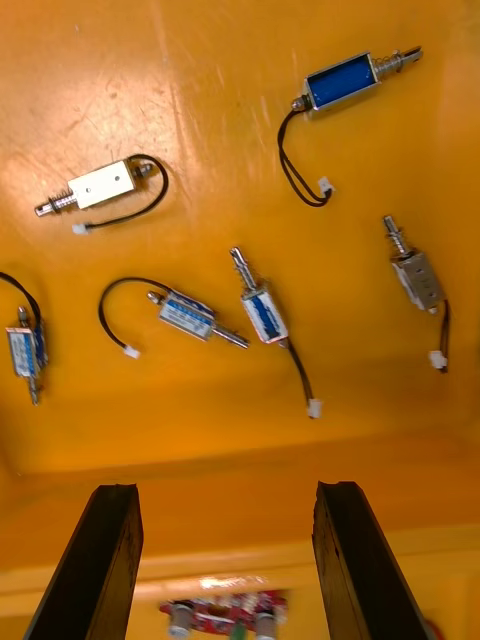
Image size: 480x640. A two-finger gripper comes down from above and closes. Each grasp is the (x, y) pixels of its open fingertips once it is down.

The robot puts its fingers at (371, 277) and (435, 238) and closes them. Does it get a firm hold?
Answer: Yes

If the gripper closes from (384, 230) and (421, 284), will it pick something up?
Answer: No

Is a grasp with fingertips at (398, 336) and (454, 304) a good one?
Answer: No

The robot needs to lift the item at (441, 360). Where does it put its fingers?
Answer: [[411, 371], [457, 347]]

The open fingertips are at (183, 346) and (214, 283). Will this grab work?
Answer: Yes

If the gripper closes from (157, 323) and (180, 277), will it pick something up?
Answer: Yes

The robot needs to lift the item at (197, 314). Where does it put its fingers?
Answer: [[184, 343], [215, 288]]

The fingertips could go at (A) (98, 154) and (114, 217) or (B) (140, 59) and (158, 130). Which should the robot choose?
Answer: A

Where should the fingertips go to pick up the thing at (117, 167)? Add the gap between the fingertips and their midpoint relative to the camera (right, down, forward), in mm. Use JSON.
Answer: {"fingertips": [[102, 142], [134, 215]], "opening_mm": 37, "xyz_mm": [-55, -64, 194]}

